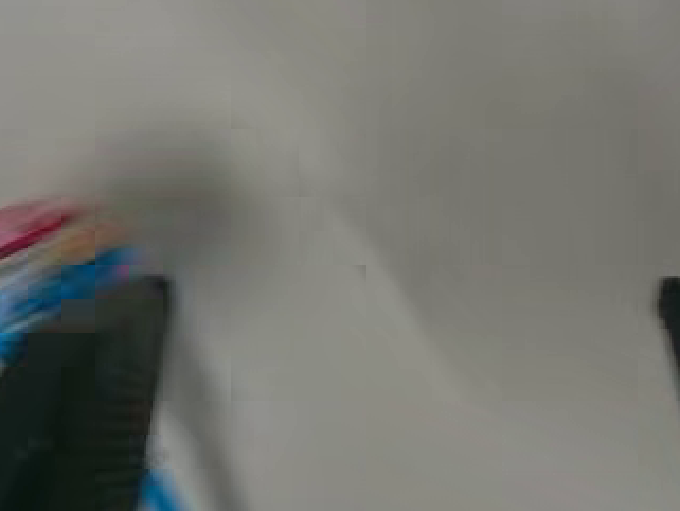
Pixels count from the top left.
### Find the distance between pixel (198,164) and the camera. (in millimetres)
153 mm

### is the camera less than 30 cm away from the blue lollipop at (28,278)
yep

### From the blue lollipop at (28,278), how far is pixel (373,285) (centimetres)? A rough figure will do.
6 cm

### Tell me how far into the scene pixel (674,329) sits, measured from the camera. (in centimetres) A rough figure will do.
10 cm

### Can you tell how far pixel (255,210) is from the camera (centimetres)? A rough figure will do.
15 cm

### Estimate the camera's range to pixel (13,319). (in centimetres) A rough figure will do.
14 cm

